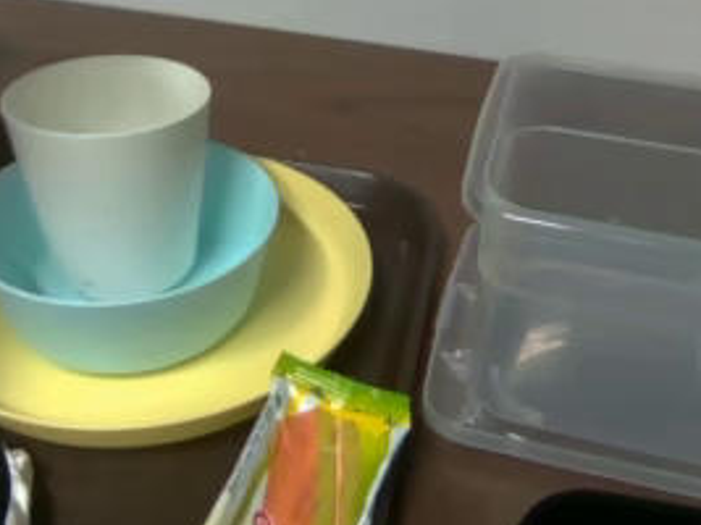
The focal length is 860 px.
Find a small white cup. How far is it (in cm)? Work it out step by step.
Pixel: (137, 158)
Edges: (24, 178), (203, 178)
Apparent span = 203 - 24 = 179 px
True span ≈ 6.3 cm
Distance = focal length × true span / apparent span = 860 × 6.3 / 179 = 30.3 cm
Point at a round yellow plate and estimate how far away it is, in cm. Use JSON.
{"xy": [74, 408], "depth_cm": 30.2}
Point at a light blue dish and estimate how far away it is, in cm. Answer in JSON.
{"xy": [90, 337], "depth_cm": 29.9}
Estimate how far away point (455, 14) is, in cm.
59.5
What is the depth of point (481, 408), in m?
0.313
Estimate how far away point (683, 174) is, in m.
0.369
